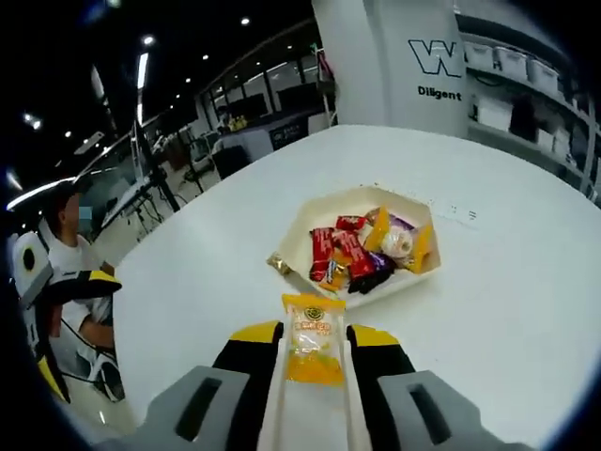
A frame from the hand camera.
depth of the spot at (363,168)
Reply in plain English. Close to 46.6 cm.
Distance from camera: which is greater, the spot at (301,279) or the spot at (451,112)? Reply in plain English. The spot at (451,112), by depth.
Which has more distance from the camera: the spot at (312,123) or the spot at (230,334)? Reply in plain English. The spot at (312,123), it's more distant.
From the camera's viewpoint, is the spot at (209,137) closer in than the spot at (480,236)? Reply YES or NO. NO
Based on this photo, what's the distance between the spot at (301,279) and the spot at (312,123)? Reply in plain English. The distance is about 239.8 cm.
